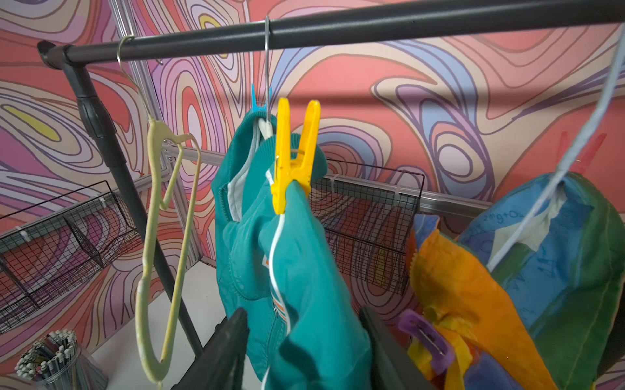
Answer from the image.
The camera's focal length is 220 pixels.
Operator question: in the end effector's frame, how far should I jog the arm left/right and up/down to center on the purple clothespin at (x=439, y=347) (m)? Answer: 0.07 metres right, 0.03 metres down
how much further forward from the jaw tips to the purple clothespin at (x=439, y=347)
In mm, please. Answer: 6 millimetres
